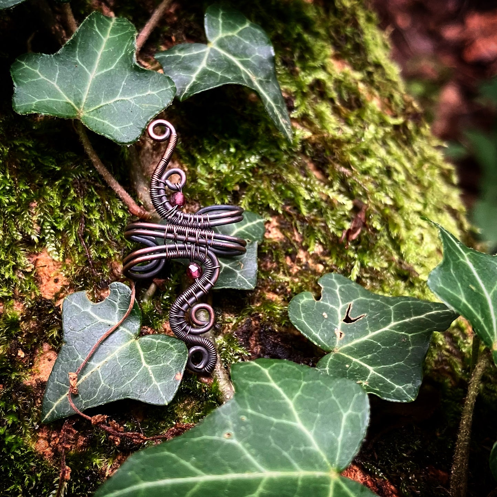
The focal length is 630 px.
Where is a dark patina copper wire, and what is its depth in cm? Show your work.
Location: (182, 246)
Edges: (160, 119), (204, 371)
Size in pixels = √((204 − 160)² + (371 − 119)²) = 256 px
Real size ≈ 4.9 cm
Distance from the camera = focal length × real size ÷ size in pixels = 630 × 4.9 ÷ 256 = 12.1 cm
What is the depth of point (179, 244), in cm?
11.9
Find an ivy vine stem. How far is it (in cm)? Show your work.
Location: (108, 175)
Edges: (74, 126), (142, 218)
Size in pixels = √((142 − 74)² + (218 − 126)²) = 114 px
Real size ≈ 2.3 cm
Distance from the camera = focal length × real size ÷ size in pixels = 630 × 2.3 ÷ 114 = 12.7 cm
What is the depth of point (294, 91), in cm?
16.0
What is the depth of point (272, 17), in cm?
16.4
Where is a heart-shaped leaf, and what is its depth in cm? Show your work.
Location: (370, 335)
Edges: (290, 303), (424, 357)
Size in pixels = √((424 − 290)² + (357 − 303)²) = 144 px
Real size ≈ 2.8 cm
Distance from the camera = focal length × real size ÷ size in pixels = 630 × 2.8 ÷ 144 = 12.2 cm
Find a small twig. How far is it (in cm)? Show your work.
Location: (74, 386)
Edges: (107, 432), (131, 284)
Size in pixels = √((131 − 107)² + (432 − 284)²) = 150 px
Real size ≈ 2.6 cm
Distance from the camera = focal length × real size ÷ size in pixels = 630 × 2.6 ÷ 150 = 10.9 cm
